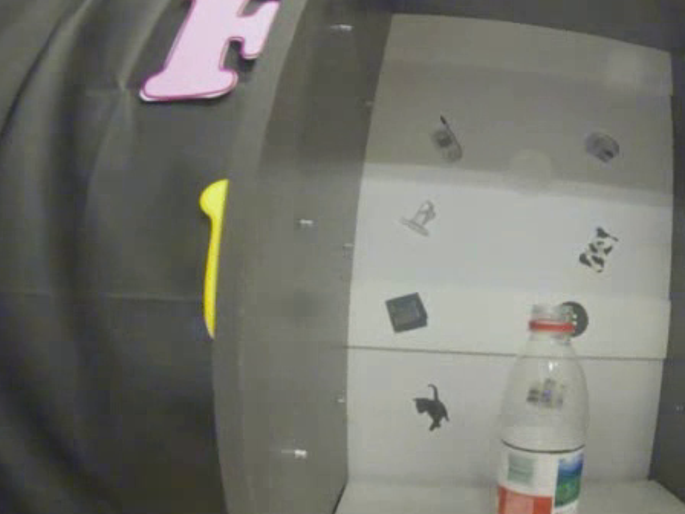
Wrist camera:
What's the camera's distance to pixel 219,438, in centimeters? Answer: Depth: 24.2 centimeters.
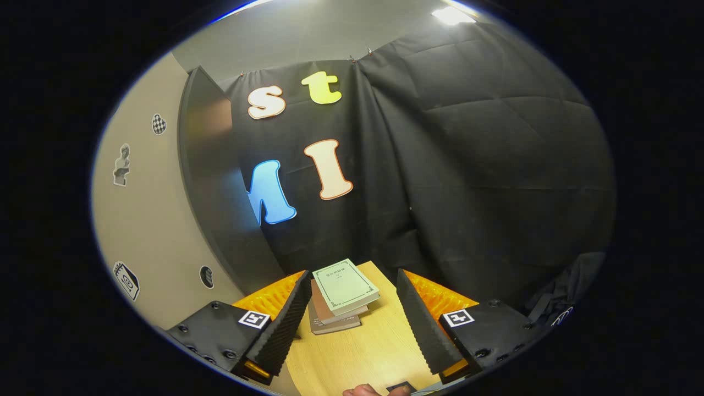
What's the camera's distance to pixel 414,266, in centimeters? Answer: Depth: 69.2 centimeters.
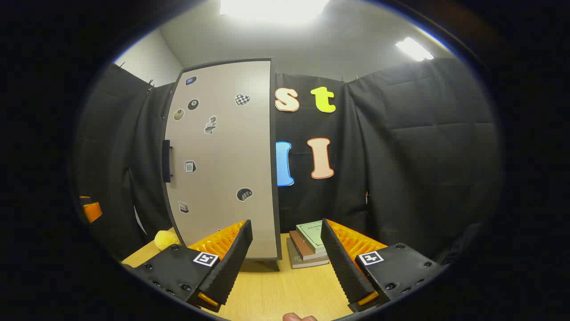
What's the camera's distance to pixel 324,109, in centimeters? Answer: Depth: 94.8 centimeters.
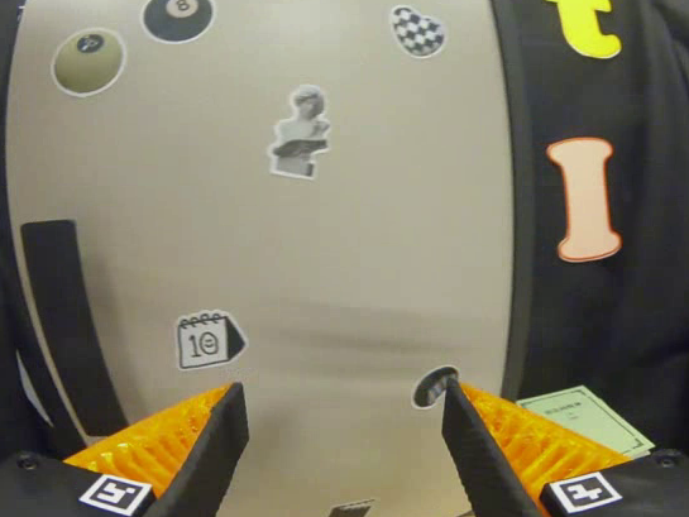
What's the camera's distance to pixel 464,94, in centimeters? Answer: Depth: 24.3 centimeters.
